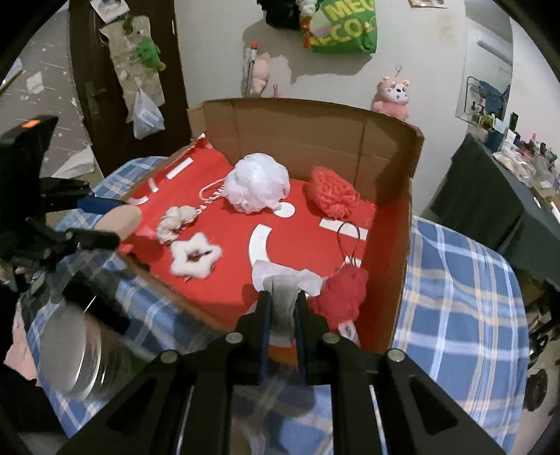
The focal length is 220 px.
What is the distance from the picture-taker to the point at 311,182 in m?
0.289

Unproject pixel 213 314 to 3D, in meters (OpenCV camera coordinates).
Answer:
(-0.067, 0.072, 0.198)

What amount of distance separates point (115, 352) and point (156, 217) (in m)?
0.204

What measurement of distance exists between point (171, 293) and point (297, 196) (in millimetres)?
222

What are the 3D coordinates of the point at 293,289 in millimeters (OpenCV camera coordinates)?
(7, 26, 117)

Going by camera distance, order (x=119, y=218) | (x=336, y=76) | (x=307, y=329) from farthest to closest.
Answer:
(x=336, y=76)
(x=119, y=218)
(x=307, y=329)

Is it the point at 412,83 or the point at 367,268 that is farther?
the point at 412,83

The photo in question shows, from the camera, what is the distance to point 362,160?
26.8cm

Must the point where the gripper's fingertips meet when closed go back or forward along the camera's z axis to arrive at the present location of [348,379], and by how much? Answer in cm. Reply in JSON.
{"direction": "back", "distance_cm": 7.4}

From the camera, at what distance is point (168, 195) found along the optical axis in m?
0.308

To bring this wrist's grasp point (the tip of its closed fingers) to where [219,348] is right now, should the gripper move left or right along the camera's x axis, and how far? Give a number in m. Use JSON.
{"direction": "left", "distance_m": 0.024}

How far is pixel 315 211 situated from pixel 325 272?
10.2cm

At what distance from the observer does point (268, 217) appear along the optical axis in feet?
0.953

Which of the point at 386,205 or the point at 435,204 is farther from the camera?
the point at 435,204

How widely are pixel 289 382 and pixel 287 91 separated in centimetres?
127.4

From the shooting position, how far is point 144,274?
19.4cm

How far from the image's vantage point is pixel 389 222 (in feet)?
0.841

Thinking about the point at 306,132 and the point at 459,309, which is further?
the point at 306,132

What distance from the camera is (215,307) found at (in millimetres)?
205

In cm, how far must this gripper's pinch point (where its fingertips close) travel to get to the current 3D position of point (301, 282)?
2.0

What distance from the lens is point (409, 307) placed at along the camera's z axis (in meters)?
0.197

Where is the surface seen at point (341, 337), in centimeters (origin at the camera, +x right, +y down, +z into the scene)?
(2.4, 3.8, 7.7)

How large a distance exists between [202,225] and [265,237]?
9.5 centimetres

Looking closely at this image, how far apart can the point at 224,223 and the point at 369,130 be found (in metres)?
0.231

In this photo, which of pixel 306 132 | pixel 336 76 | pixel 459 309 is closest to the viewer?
pixel 459 309

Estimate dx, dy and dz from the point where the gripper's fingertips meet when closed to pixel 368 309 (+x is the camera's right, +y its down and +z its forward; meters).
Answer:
(0.081, 0.026, 0.053)

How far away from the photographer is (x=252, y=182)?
0.850 ft
